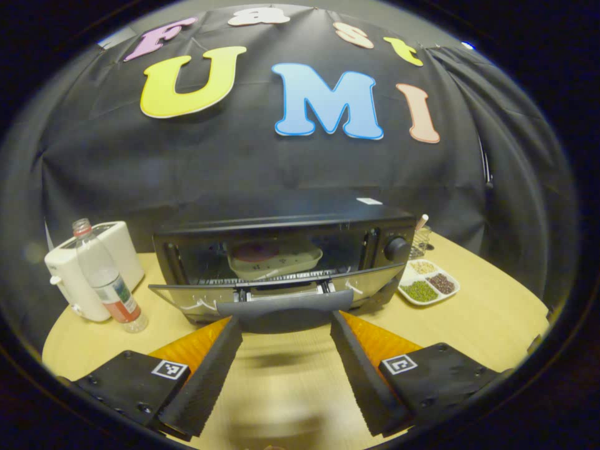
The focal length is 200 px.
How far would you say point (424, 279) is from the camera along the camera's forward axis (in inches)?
13.57

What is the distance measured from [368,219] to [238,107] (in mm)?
517

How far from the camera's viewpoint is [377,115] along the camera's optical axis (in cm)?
57.1

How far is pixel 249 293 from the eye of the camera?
15.2cm

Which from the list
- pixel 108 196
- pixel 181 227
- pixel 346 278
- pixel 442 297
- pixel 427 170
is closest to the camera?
pixel 346 278

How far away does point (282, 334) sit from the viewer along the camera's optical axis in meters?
0.25

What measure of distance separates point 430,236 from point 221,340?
2.265 feet

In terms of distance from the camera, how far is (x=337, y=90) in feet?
1.70

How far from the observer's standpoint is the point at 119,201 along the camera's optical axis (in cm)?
44.5

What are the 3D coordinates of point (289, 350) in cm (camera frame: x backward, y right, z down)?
(-22.2, -0.9, 19.4)

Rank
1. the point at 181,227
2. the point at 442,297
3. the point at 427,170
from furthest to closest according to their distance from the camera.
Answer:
the point at 427,170 → the point at 442,297 → the point at 181,227

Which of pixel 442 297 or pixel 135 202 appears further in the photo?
pixel 135 202

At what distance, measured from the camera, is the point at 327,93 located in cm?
51.5

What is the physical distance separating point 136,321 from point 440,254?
2.325 ft

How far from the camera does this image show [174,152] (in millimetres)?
460

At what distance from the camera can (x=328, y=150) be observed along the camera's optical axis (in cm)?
57.4

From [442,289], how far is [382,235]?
236 millimetres

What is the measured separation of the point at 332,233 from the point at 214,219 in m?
0.14

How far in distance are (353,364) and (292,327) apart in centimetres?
7.1

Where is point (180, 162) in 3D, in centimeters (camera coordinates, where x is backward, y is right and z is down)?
(-47.8, -33.8, -20.9)

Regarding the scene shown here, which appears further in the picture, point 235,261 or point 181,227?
point 235,261

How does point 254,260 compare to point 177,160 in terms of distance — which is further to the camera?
point 177,160

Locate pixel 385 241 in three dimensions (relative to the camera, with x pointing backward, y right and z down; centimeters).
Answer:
(-23.8, 10.9, 2.3)
